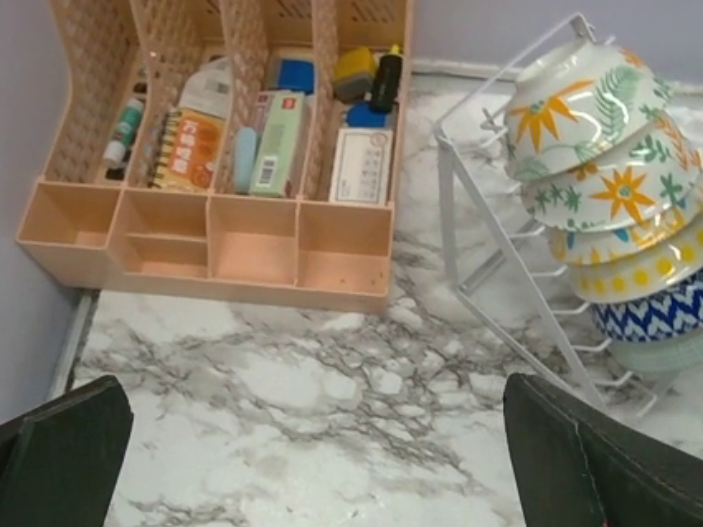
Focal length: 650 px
Please identify which of the table at (309,466) and the surface at (415,68) is nearest the camera.
The table at (309,466).
Is the surface at (144,375) in excess of 0.39 m from the lens?
Yes.
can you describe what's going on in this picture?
a peach-coloured plastic organizer holding small boxes and bottles sits on a white and grey marbled surface. to the right, a stack of colourful patterned bowls rests sideways in a white wire rack. two dark gripper fingers poke in from the bottom corners.
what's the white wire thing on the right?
it's a rack holding a bunch of bowls.
Work out which of the organizer at (250,255) and the surface at (621,288) is closer to the camera.
The surface at (621,288).
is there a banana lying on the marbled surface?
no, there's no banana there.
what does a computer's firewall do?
it filters network traffic to block connections that aren't allowed.
